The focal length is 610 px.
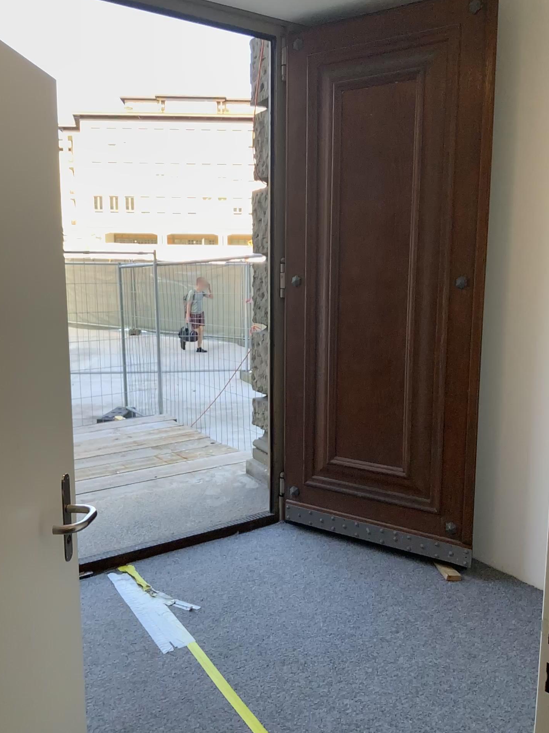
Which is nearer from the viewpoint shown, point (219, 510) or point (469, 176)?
point (469, 176)

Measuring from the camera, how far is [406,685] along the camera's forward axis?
236 cm

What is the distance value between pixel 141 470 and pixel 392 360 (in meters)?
2.36

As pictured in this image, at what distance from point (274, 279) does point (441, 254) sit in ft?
3.45

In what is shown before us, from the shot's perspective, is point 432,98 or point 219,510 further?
point 219,510

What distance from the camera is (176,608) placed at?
287cm

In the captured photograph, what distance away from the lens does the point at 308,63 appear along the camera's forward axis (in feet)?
11.0

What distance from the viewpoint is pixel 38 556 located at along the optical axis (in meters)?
1.33

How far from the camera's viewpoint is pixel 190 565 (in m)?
3.29

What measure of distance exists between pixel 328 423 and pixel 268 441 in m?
0.54

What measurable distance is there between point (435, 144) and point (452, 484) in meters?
1.72

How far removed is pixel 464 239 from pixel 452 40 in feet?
3.09

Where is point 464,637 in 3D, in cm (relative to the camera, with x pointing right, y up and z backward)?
(82, -116, -266)

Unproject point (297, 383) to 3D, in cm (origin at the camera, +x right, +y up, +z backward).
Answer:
(14, -10, -371)

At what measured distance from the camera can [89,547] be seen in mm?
3370

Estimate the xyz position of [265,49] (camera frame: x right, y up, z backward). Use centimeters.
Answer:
(-5, 185, -357)

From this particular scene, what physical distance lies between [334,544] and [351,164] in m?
2.12

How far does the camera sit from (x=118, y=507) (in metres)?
3.97

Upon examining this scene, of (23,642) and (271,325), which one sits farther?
(271,325)

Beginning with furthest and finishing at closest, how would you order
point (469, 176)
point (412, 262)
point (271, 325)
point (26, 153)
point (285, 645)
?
point (271, 325), point (412, 262), point (469, 176), point (285, 645), point (26, 153)

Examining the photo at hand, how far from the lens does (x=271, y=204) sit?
12.1ft

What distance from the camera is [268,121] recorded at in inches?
143

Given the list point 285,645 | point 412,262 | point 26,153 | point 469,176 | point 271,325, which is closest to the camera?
point 26,153
